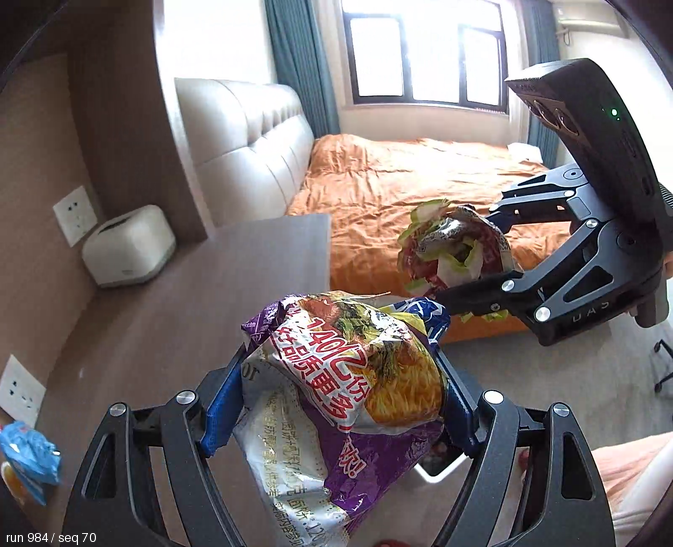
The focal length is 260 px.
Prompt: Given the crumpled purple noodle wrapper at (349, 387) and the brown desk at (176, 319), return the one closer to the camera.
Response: The crumpled purple noodle wrapper.

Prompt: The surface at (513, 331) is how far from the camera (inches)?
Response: 40.7 in.

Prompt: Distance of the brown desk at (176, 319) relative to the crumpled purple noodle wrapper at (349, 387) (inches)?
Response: 10.5 in.

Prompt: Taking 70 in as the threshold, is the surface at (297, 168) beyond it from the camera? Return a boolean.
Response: False

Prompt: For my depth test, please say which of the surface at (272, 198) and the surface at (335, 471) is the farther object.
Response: The surface at (272, 198).

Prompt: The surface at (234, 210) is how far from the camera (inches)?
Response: 23.9 in.

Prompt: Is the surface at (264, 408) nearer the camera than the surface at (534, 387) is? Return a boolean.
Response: True

